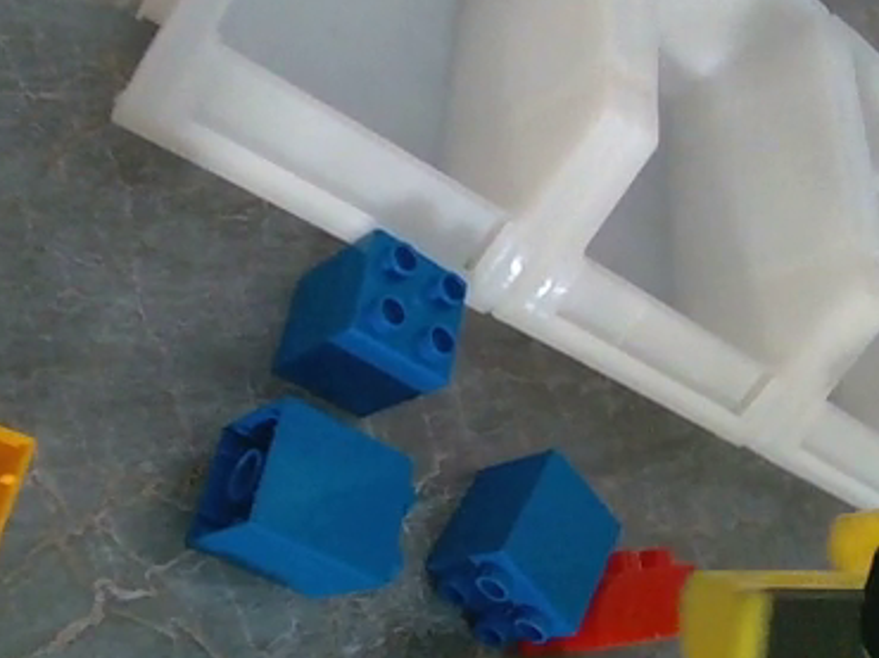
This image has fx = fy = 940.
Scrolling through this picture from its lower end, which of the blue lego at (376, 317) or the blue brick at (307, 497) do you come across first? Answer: The blue brick.
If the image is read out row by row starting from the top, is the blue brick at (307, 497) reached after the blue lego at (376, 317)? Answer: Yes.
